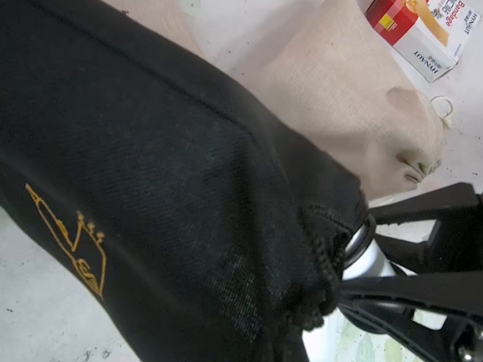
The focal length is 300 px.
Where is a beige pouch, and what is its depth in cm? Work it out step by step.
Position in the image: (335, 87)
Edges: (295, 34), (436, 168)
Apparent span = √((436 - 295)² + (168 - 34)²) = 195 px
Real span ≈ 19.0 cm
Distance from the camera = focal length × real span / apparent span = 300 × 19.0 / 195 = 29.2 cm
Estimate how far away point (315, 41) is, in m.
0.29
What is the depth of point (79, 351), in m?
0.24
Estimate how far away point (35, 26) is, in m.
0.10
